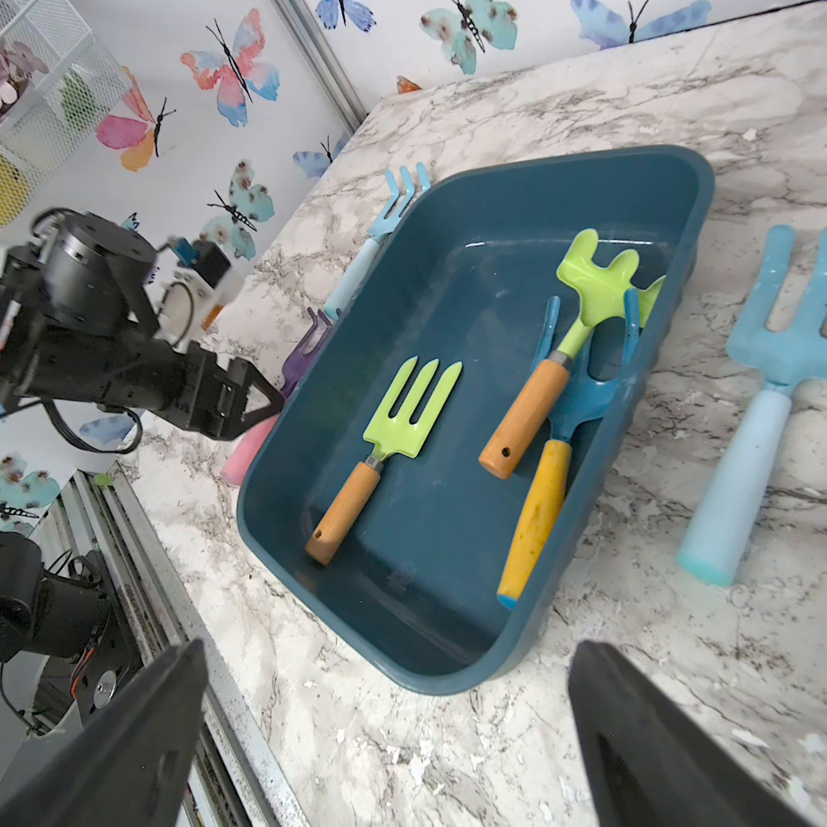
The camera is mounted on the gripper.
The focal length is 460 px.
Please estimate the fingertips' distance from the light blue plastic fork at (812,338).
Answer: approximately 0.310 m
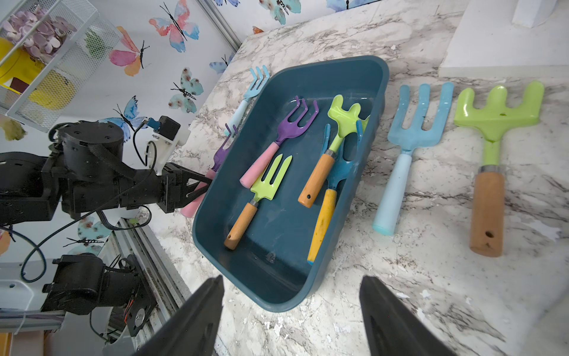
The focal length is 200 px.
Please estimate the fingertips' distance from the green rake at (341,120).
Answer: approximately 0.272 m
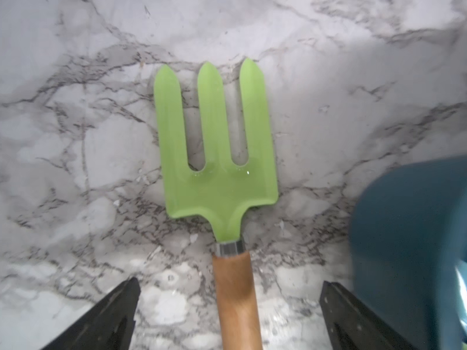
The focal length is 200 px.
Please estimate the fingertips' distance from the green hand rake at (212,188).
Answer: approximately 0.052 m
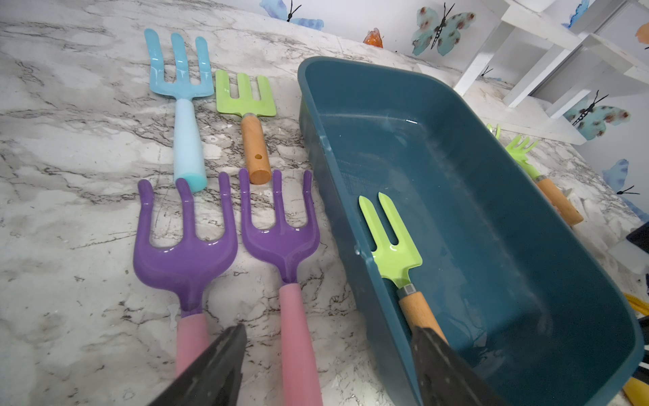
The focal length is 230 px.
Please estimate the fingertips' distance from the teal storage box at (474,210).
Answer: approximately 0.289 m
